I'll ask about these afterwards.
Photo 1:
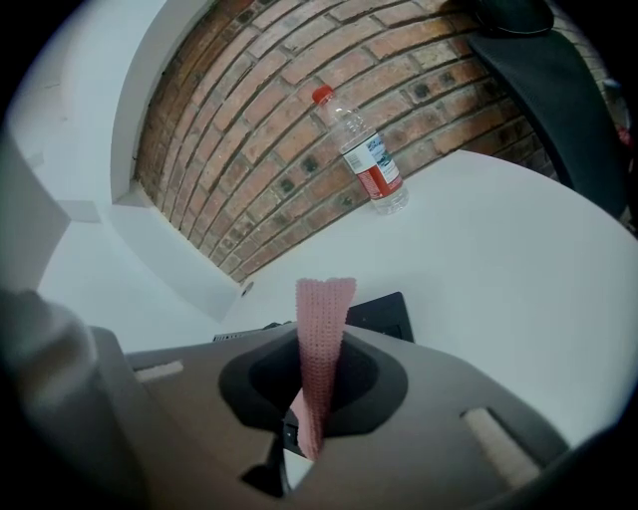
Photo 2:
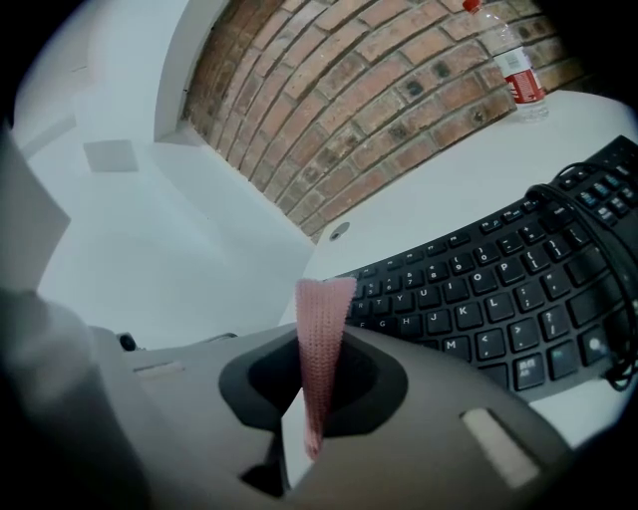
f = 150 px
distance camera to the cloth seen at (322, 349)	7.3 centimeters.
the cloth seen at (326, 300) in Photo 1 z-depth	7.2 centimeters.
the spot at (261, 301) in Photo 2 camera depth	41.8 centimeters.
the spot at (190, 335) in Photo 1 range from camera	43.1 centimeters.
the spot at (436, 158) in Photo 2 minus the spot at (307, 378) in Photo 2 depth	17.0 centimeters.
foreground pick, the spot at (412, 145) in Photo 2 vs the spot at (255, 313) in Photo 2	The spot at (412, 145) in Photo 2.
